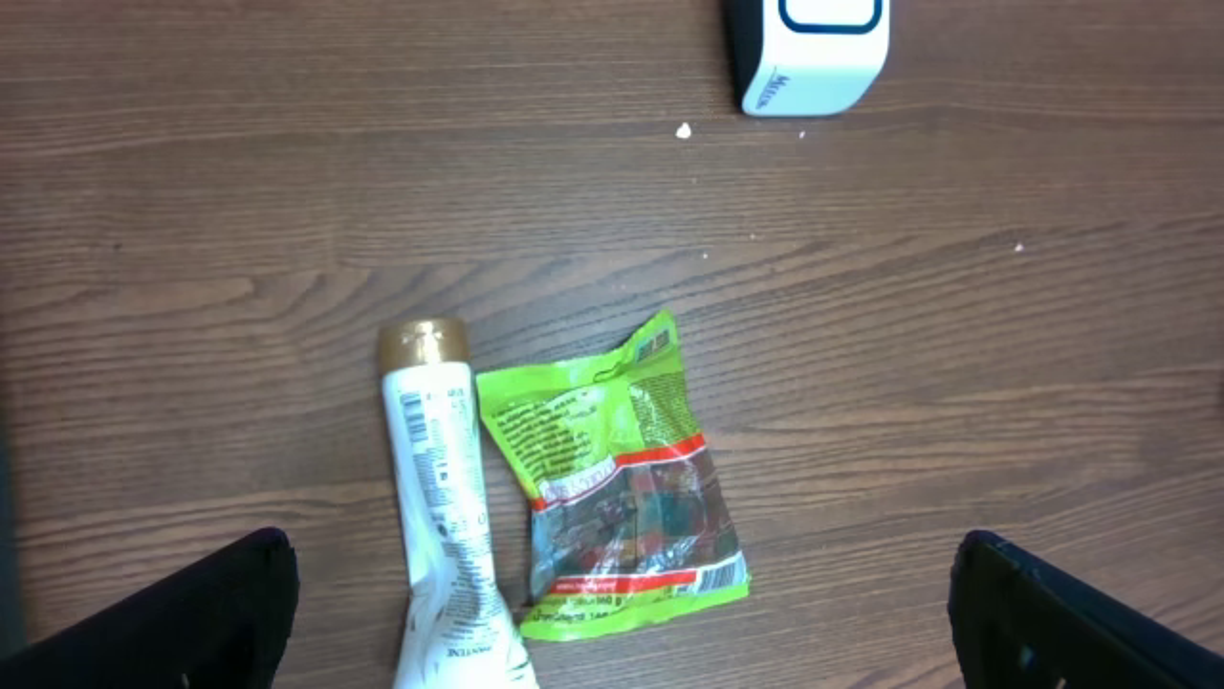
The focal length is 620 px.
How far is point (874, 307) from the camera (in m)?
0.434
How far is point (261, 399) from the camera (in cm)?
34.7
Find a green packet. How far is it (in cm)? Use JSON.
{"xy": [639, 563], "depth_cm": 34.1}
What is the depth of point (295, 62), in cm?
38.4
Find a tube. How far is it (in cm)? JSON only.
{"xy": [465, 651], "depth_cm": 30.4}
